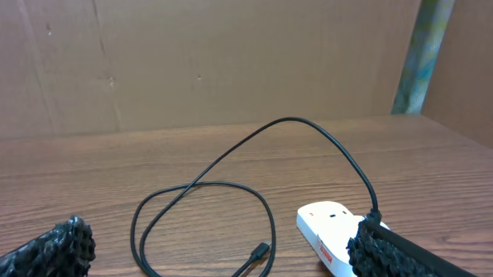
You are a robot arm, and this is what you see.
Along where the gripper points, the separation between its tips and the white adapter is 174 millimeters.
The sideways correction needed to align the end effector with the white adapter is 118 millimeters right.
